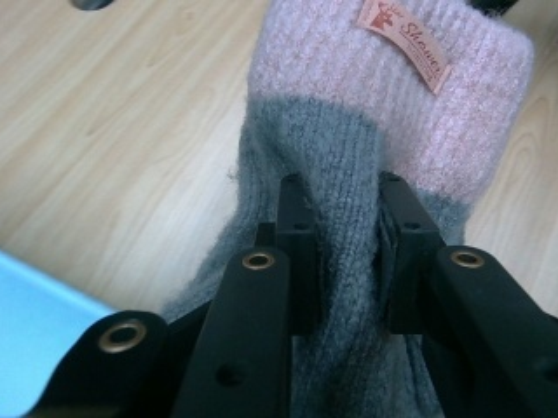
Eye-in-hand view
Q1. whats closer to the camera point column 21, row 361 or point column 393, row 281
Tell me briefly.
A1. point column 393, row 281

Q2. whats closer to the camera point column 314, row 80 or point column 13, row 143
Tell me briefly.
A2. point column 314, row 80

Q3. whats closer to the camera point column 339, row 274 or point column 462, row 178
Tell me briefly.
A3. point column 339, row 274

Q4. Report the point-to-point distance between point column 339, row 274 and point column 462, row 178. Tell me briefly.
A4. ~6.2 cm

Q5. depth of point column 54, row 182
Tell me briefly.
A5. Close to 30.3 cm.

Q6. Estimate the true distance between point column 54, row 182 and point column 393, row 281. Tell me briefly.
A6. ~29.6 cm

